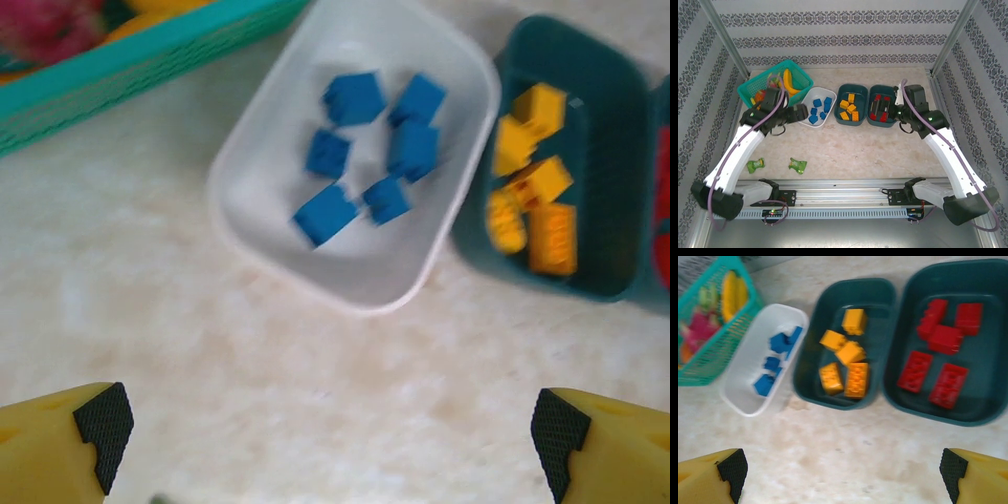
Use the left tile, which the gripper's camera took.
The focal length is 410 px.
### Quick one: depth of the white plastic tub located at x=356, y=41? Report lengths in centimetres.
about 36.1 centimetres

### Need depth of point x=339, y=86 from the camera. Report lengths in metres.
about 0.332 metres

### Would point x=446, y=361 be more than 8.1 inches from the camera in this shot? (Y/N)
Y

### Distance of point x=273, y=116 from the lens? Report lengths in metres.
about 0.338 metres

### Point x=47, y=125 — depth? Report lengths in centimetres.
about 27.4 centimetres

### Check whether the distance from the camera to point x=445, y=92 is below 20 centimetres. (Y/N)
N

